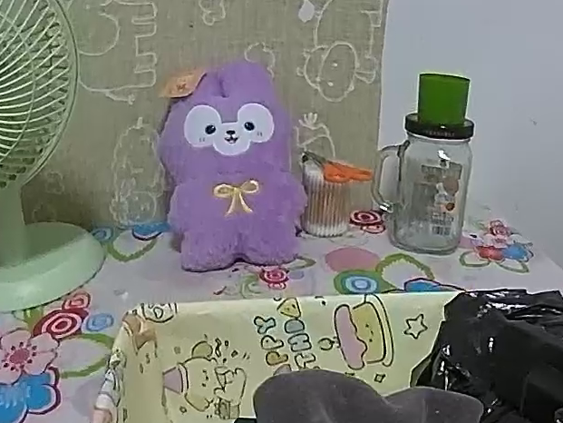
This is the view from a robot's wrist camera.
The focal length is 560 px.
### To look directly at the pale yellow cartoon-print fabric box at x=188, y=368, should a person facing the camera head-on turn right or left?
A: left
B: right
B

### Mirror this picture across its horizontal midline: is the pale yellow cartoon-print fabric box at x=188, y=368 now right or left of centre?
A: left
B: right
A

